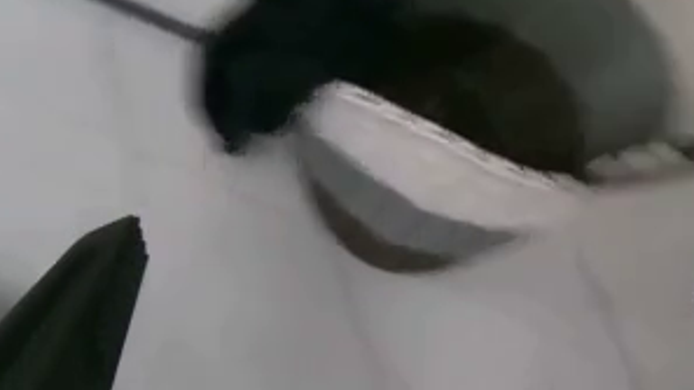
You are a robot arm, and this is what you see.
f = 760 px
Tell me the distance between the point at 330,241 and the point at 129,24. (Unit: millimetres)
397 millimetres

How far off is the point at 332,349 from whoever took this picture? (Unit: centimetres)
98.6 centimetres

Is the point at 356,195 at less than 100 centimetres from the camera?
Yes

